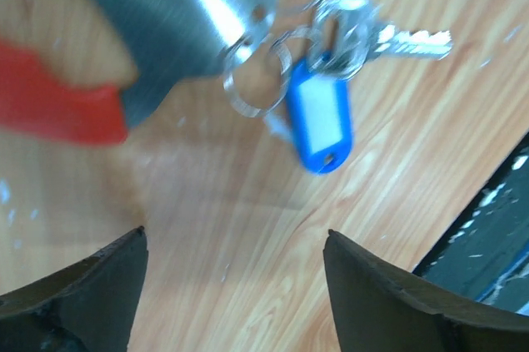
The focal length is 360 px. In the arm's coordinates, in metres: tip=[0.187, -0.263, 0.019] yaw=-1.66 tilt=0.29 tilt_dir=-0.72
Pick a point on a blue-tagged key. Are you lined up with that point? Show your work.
Blue-tagged key: pixel (316, 95)
Where the gripper would land: (231, 218)
Gap right in the picture ≈ 0.029 m
Gap up in the picture ≈ 0.057 m
Picture right, in the arm's axes = (cos(yaw), sin(yaw)) = (cos(-1.66), sin(-1.66)) = (-0.089, -0.996)
Picture up, in the arm's axes = (-sin(yaw), cos(yaw)) = (0.996, -0.089)
Move = gap right * picture right + gap up * picture up = 0.029 * (-0.089, -0.996) + 0.057 * (0.996, -0.089) = (0.054, -0.034) m
New position = tip + move = (0.187, -0.263) + (0.054, -0.034) = (0.241, -0.297) m
Distance to move = sqrt(0.054^2 + (-0.034)^2) = 0.064 m
Lined up (within 0.02 m)? 0.064 >= 0.02, so no
